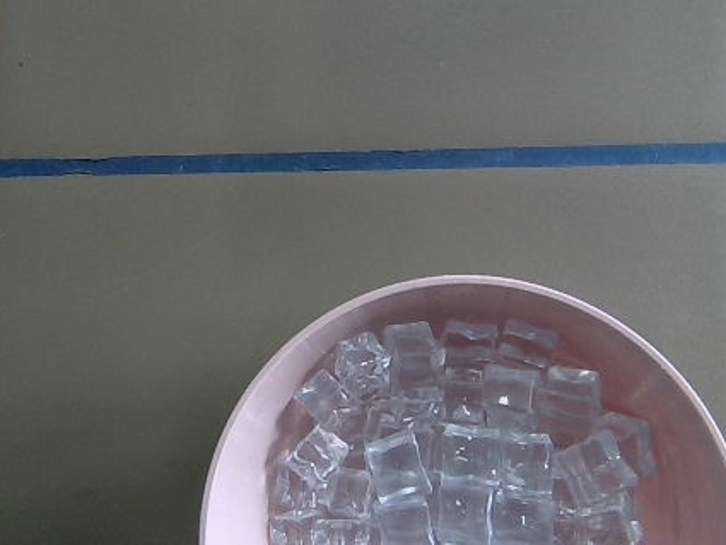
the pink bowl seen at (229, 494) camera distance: 31.8cm
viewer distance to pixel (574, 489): 33.1cm
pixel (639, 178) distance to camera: 39.1cm
